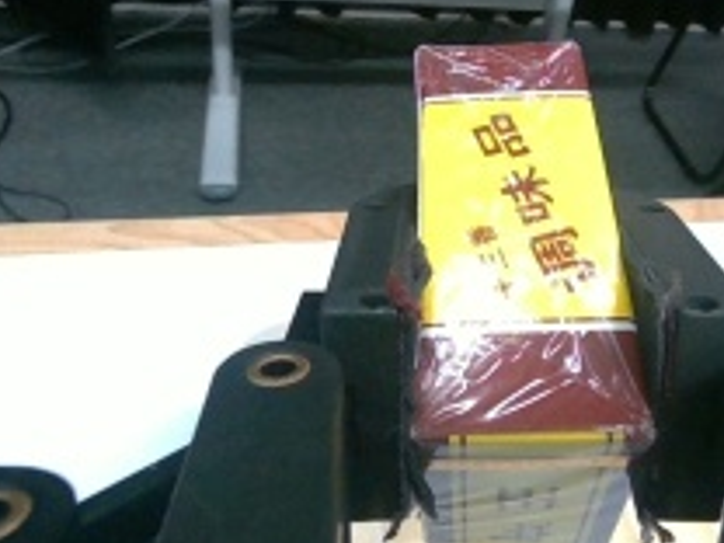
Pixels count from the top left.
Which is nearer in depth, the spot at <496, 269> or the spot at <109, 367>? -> The spot at <496, 269>.
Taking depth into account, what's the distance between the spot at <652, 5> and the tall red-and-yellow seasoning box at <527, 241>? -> About 237.3 cm.
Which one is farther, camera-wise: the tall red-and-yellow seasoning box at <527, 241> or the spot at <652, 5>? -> The spot at <652, 5>.
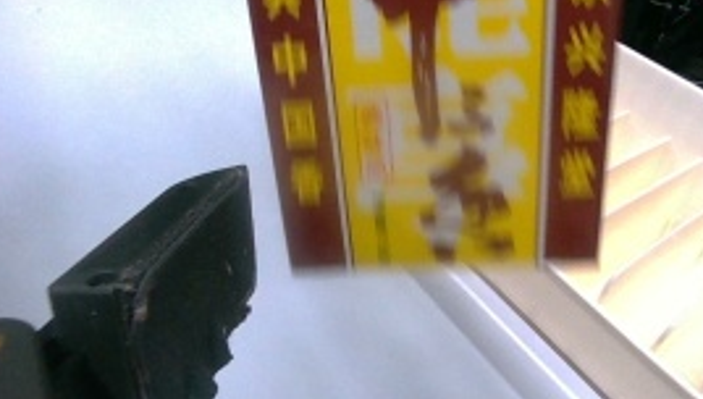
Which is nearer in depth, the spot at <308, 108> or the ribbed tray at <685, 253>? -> The spot at <308, 108>.
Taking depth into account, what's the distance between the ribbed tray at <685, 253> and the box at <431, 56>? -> About 24.6 cm.
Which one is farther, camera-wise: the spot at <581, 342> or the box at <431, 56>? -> The spot at <581, 342>.
